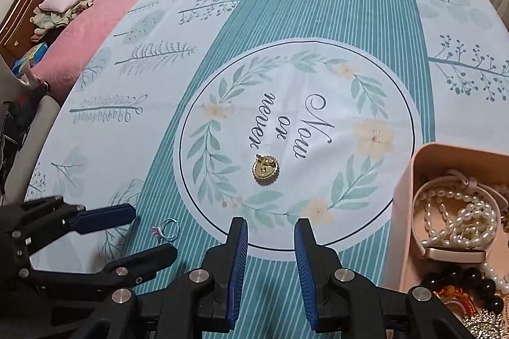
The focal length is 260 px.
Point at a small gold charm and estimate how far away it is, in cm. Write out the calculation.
Pixel: (266, 166)
Edges: (264, 184), (267, 156)
Size in the image = sqrt((267 - 264)^2 + (184 - 156)^2) = 28 px
Real size ≈ 2.1 cm
Depth = focal length * real size / size in the image = 260 * 2.1 / 28 = 19.5 cm
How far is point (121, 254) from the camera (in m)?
0.19
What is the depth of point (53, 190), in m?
0.26
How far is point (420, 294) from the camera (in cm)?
6.5
